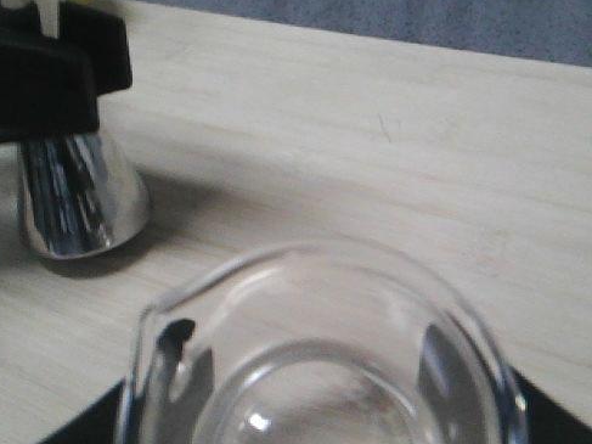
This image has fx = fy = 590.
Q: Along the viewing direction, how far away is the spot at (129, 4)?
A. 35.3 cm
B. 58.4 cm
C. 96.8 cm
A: A
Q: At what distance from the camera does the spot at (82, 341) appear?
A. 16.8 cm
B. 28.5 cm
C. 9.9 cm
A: A
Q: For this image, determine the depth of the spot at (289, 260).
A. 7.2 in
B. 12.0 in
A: A
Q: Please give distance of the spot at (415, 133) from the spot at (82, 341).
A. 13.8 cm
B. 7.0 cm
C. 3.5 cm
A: A
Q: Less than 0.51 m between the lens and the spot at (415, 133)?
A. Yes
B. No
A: A
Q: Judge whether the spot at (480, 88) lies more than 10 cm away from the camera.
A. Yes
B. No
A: A
